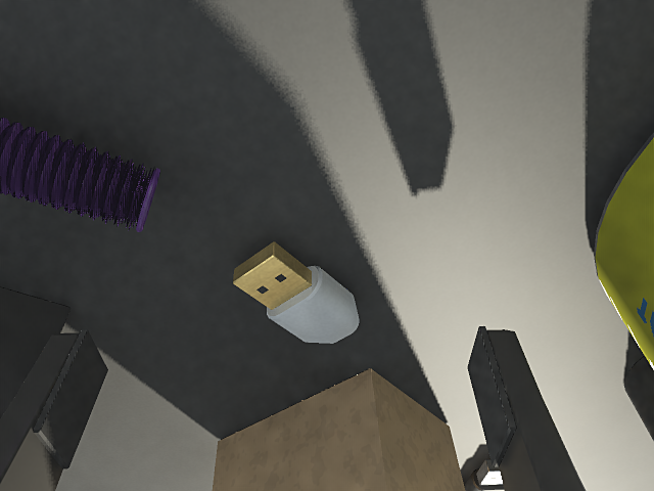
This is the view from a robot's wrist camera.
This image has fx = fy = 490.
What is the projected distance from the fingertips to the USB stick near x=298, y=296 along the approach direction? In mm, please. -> 11 millimeters or so.
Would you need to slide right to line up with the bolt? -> No
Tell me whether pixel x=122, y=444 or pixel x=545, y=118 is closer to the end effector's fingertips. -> Pixel x=545, y=118 is the closer one.
